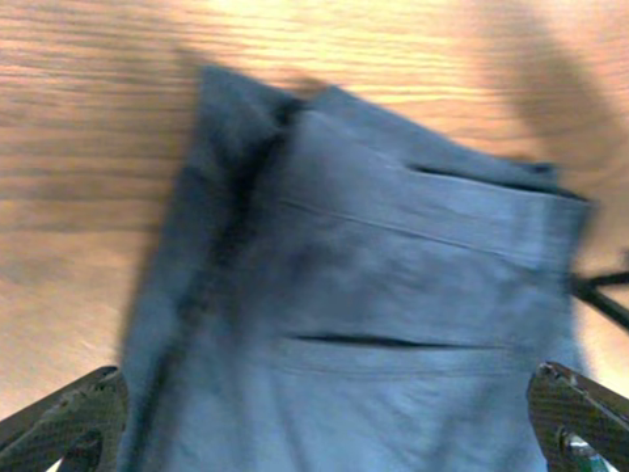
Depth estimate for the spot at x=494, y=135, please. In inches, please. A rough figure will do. 12 in
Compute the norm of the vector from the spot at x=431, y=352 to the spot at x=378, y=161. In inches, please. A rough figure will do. 5 in
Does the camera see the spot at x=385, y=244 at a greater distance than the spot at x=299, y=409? yes
